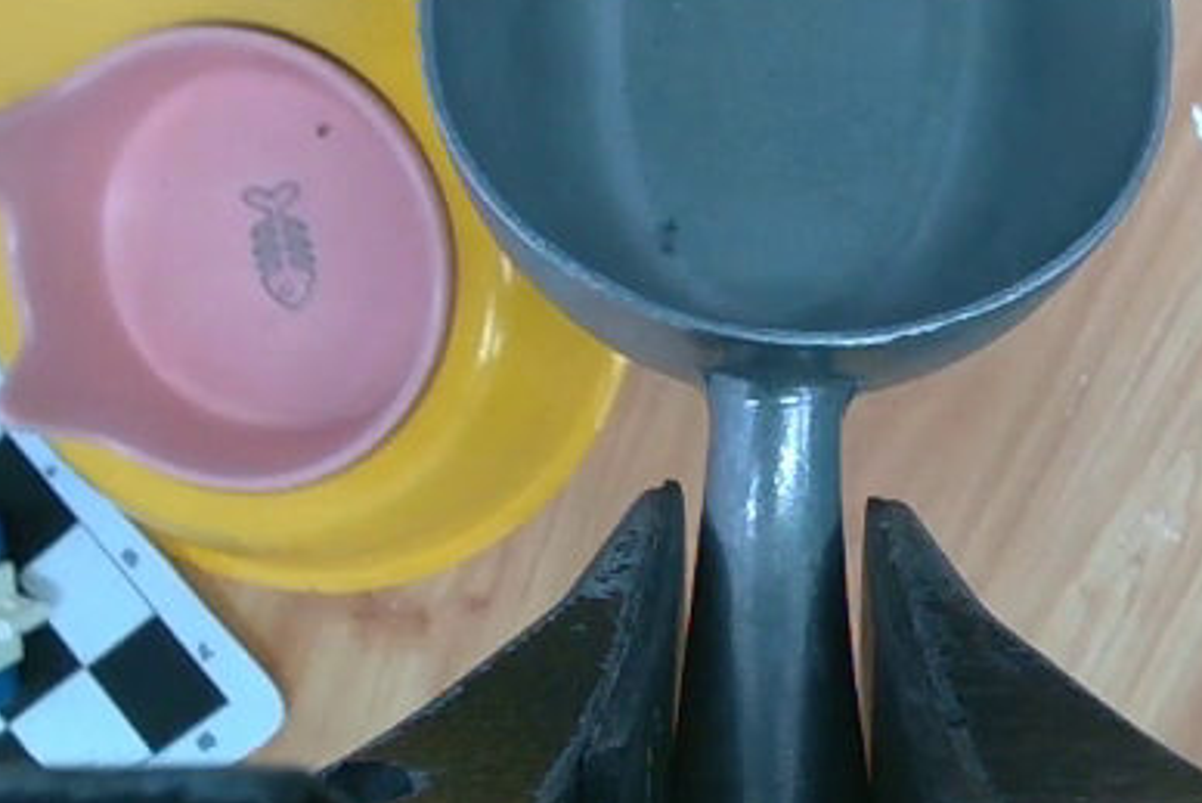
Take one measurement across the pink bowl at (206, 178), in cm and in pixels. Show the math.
True span ≈ 12.6 cm
Opposite edges: (174, 29), (252, 487)
Span in pixels = √((252 − 174)² + (487 − 29)²) = 465 px
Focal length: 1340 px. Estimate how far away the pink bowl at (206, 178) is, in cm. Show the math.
Distance from the camera = focal length × true span / span in pixels = 1340 × 12.6 / 465 = 36.3 cm
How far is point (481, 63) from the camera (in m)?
0.147
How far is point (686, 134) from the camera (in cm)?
16.7
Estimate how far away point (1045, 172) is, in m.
0.151
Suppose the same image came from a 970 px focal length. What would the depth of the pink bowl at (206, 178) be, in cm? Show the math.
Distance from the camera = focal length × true span / span in pixels = 970 × 12.6 / 465 = 26.3 cm
